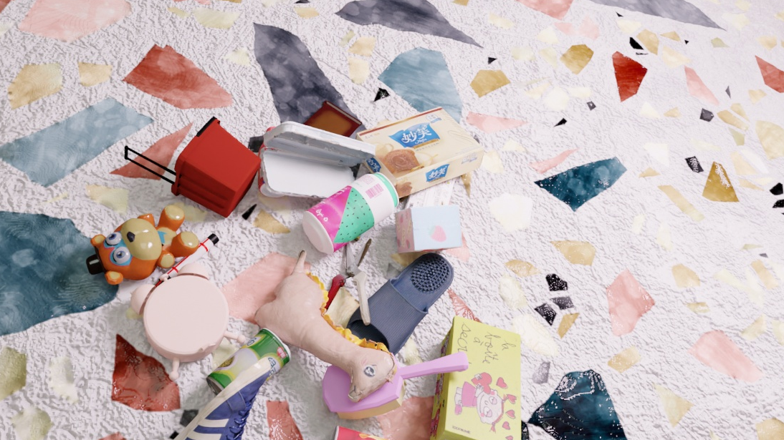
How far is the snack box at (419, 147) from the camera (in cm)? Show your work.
Edge pixels: (366, 167), (469, 133)
True span across the view ≈ 21.2 cm
Span in pixels = √((469 − 366)² + (167 − 133)²) = 108 px
Focal length ≈ 660 px
Distance = focal length × true span / span in pixels = 660 × 21.2 / 108 = 129.6 cm
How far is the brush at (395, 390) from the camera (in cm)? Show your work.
Edge pixels: (322, 382), (468, 367)
True span across the view ≈ 22.7 cm
Span in pixels = √((468 − 322)² + (382 − 367)²) = 147 px
Distance = focal length × true span / span in pixels = 660 × 22.7 / 147 = 101.9 cm
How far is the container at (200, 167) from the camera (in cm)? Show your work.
Edge pixels: (128, 146), (225, 217)
True span across the view ≈ 21.1 cm
Span in pixels = √((225 − 128)² + (217 − 146)²) = 120 px
Distance = focal length × true span / span in pixels = 660 × 21.1 / 120 = 116.1 cm
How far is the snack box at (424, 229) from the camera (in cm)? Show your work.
Edge pixels: (395, 229), (461, 229)
True span across the view ≈ 11.8 cm
Span in pixels = 461 − 395 = 66 px
Distance = focal length × true span / span in pixels = 660 × 11.8 / 66 = 118.0 cm
